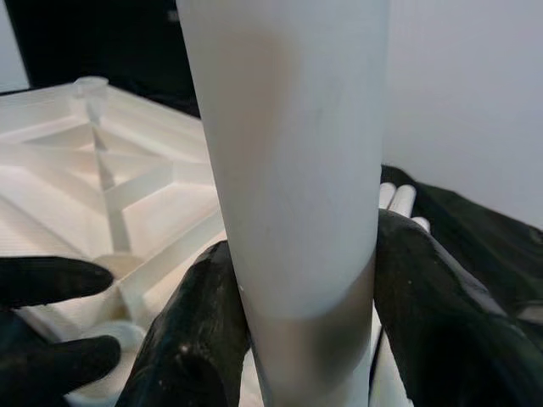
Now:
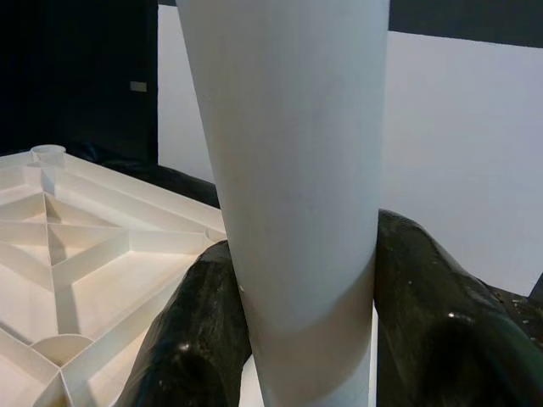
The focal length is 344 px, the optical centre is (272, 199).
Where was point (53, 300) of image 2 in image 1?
[107, 223]
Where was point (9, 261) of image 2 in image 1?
[65, 186]
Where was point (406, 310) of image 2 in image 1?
on the gripper
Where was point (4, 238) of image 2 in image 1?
[58, 165]
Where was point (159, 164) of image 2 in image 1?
hidden
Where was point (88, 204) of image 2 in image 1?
[133, 136]
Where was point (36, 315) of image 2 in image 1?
[93, 235]
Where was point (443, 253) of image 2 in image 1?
on the gripper
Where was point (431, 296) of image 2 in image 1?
on the gripper
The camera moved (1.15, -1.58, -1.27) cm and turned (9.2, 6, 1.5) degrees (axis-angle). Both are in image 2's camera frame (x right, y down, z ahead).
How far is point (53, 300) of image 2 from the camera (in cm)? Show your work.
Match in image 1: (107, 223)
Lens distortion: small
With the camera's turn undone = (107, 223) rotated by (-9.2, -6, -1.5) degrees = (56, 288)
Shift in y = 288 − 300 = -12 px
Pixels from centre = 288 − 199 = 89 px
Depth = (focal length × move down − pixels from centre × move ahead) / shift = (344 × (-1.58) − 89 × (-1.27)) / (-12) = (-543.52 − (-113.03)) / (-12) = -430.49 / (-12) = 35.9 cm
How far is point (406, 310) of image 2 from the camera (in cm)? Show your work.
Match in image 1: it moves with the camera, so can't triangulate
Estimated depth ≈ 6.3 cm
